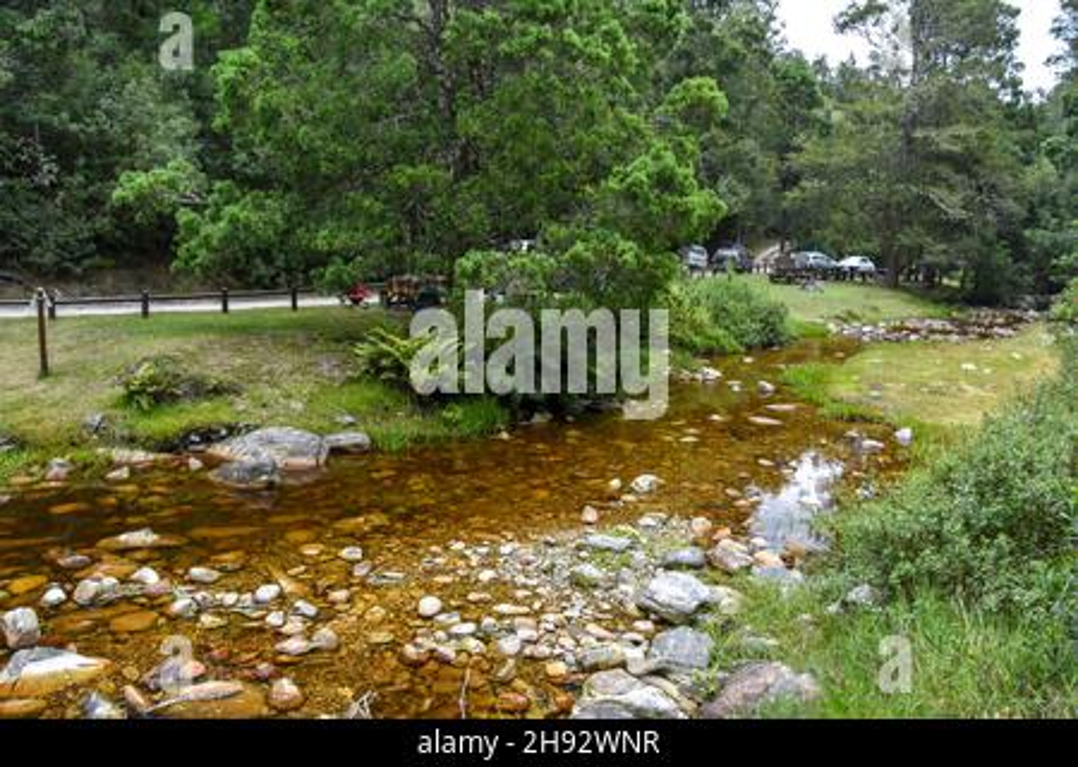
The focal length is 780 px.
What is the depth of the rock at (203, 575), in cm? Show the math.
Endpoints: (187, 570), (219, 578)
Actual size ≈ 28.8 cm
Apparent size = √((219 - 187)² + (578 - 570)²) = 33 px
Distance from the camera = focal length × actual size / apparent size = 780 × 28.8 / 33 = 680.7 cm
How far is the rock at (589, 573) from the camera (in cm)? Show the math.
Endpoints: (571, 575), (606, 576)
Actual size ≈ 30.8 cm
Apparent size = √((606 - 571)² + (576 - 575)²) = 35 px
Distance from the camera = focal length × actual size / apparent size = 780 × 30.8 / 35 = 686.4 cm
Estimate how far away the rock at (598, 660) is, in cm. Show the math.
Endpoints: (577, 661), (625, 655)
Actual size ≈ 34.2 cm
Apparent size = √((625 - 577)² + (661 - 655)²) = 48 px
Distance from the camera = focal length × actual size / apparent size = 780 × 34.2 / 48 = 555.8 cm
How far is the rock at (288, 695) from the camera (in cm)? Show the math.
Endpoints: (286, 677), (286, 713)
Actual size ≈ 23.3 cm
Apparent size = 713 - 677 = 36 px
Distance from the camera = focal length × actual size / apparent size = 780 × 23.3 / 36 = 504.8 cm
